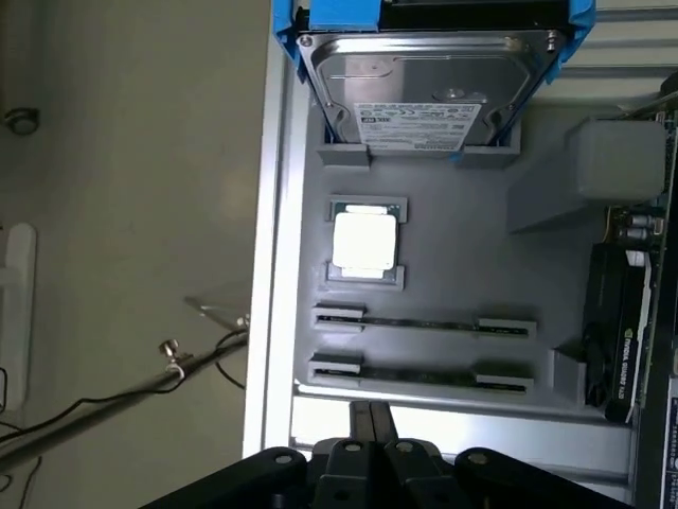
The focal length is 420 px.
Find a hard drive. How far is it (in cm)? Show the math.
Pixel: (396, 92)
Endpoints: (315, 93), (533, 90)
Size in the image = √((533 - 315)² + (93 - 90)²) = 218 px
Real size ≈ 9.8 cm
Depth = focal length · real size / size in the image = 420 · 9.8 / 218 = 18.9 cm
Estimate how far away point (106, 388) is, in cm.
126.0
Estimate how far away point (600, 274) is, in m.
0.23
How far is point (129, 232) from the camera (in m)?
1.26
